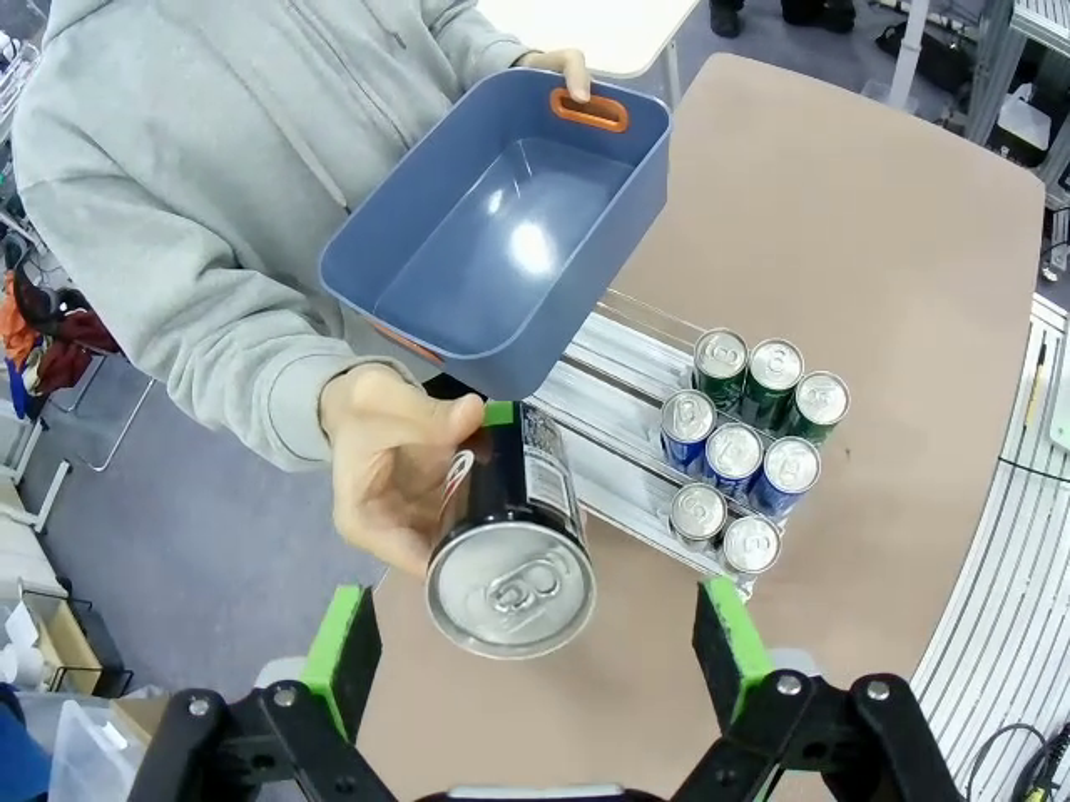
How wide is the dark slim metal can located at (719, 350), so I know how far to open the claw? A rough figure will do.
5 centimeters.

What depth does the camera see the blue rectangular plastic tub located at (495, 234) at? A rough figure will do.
54 centimeters.

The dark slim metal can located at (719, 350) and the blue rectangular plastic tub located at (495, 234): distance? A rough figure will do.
24 centimeters.

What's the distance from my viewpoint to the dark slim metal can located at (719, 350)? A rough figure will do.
55 centimeters.

